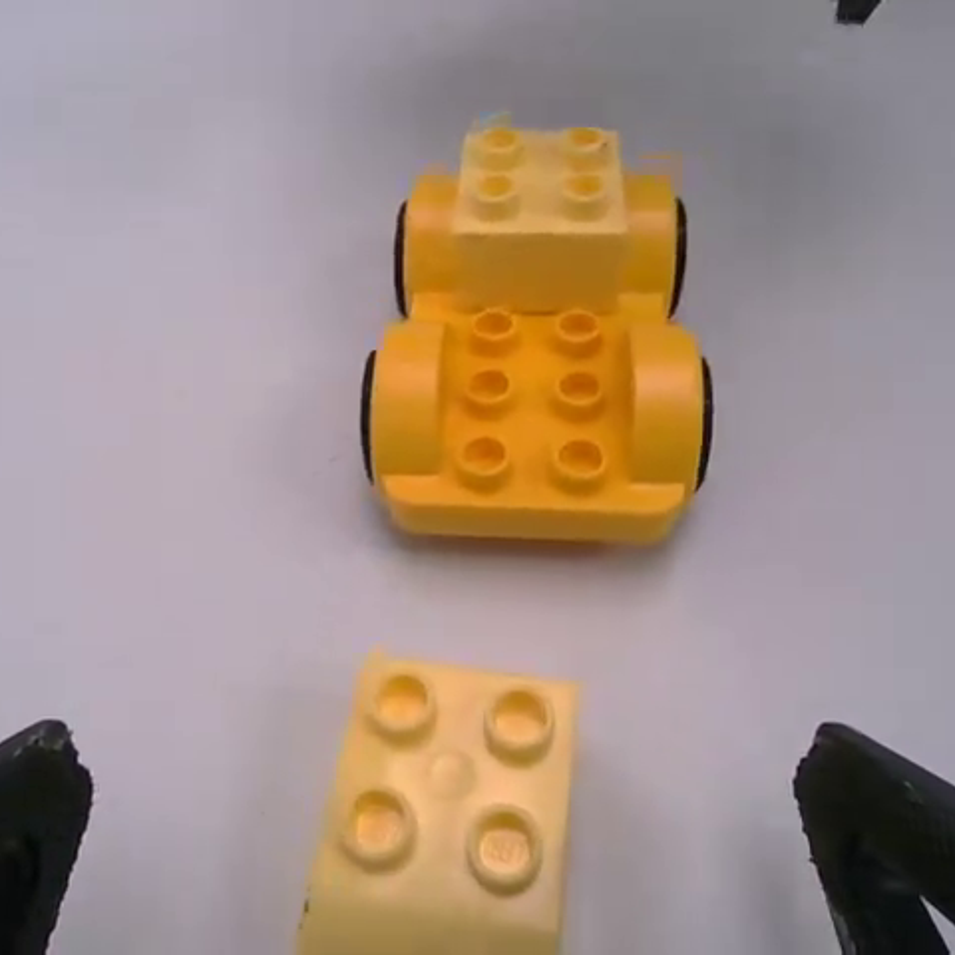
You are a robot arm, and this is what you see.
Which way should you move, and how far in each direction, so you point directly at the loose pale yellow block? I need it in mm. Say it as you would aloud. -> right by one millimetre; down by twelve millimetres
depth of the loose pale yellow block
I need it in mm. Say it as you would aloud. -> one hundred two millimetres
